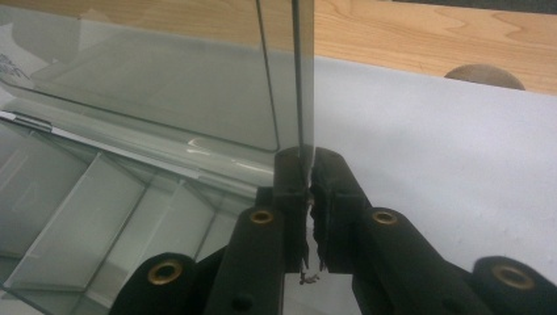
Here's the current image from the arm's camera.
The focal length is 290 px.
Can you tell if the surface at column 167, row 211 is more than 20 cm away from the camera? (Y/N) N
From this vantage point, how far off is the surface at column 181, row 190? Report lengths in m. 0.119 m
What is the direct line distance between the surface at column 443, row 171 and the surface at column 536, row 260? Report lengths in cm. 5.1 cm
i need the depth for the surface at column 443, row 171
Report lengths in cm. 14.6 cm
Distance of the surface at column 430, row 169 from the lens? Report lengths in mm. 148 mm
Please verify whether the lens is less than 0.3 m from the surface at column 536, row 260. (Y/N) Y
